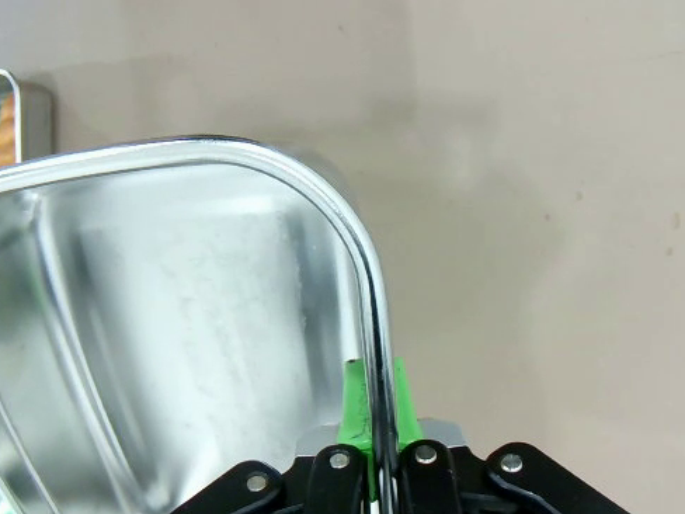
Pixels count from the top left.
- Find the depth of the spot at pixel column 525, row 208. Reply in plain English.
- The spot at pixel column 525, row 208 sits 0.324 m from the camera.
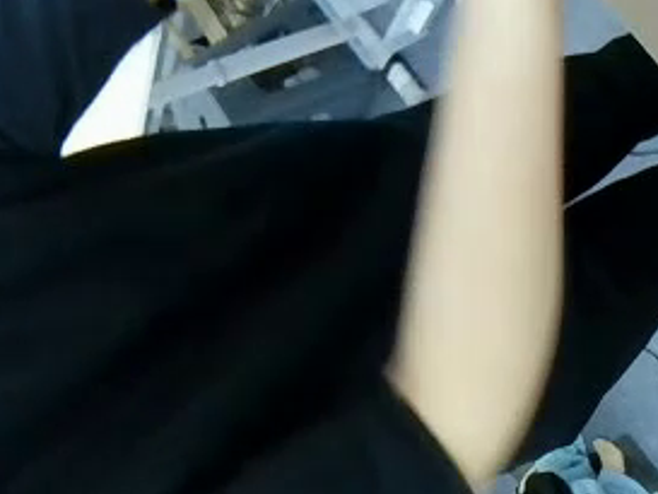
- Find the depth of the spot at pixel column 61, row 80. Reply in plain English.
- The spot at pixel column 61, row 80 sits 0.447 m from the camera.
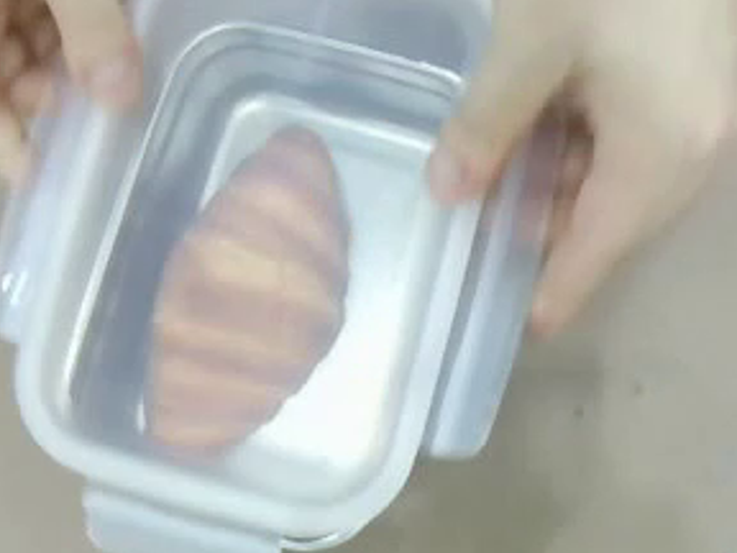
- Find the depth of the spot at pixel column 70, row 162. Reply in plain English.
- The spot at pixel column 70, row 162 sits 0.288 m from the camera.
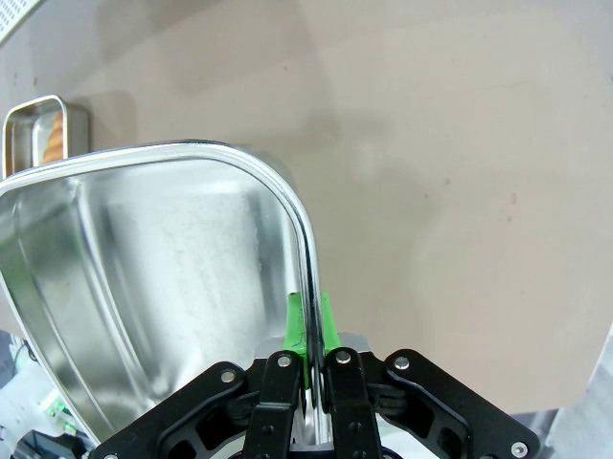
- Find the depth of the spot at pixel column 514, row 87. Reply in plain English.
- The spot at pixel column 514, row 87 sits 0.294 m from the camera.
